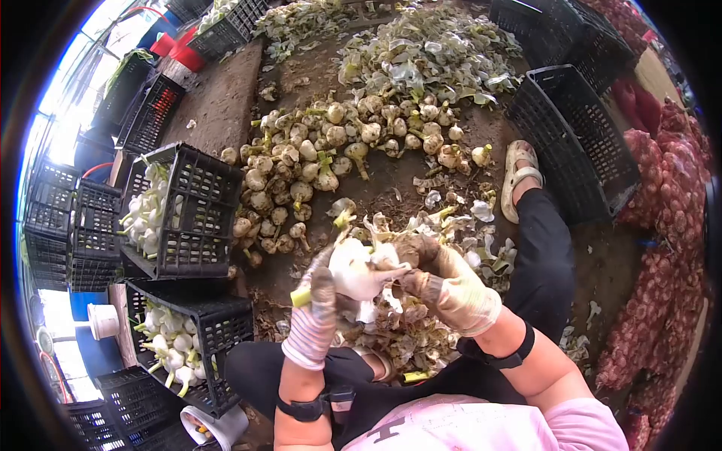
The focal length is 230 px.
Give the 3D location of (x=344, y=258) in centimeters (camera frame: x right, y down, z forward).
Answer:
(-2.5, 2.4, 23.6)

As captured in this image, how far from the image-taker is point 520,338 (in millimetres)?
211

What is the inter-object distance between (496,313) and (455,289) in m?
0.06

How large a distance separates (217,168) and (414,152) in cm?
53.7

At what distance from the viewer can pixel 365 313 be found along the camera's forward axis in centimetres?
50.6

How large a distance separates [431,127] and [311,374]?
24.86 inches

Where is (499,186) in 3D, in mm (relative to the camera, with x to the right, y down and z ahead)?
(382, -141, 589)

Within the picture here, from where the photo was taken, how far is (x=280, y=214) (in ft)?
2.10

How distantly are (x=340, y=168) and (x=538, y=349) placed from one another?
0.62 metres

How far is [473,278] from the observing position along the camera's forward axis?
22.0 cm

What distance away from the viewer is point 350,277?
22.7 cm

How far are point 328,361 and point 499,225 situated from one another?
1.833 feet

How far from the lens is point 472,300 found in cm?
20.6

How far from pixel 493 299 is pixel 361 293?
14.2 centimetres

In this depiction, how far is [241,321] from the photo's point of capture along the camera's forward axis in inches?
21.13

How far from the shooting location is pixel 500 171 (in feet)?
1.96

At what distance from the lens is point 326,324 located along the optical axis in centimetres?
22.8

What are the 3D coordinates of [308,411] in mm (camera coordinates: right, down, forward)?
(-78, 227, 226)

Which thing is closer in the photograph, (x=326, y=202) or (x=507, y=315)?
(x=507, y=315)
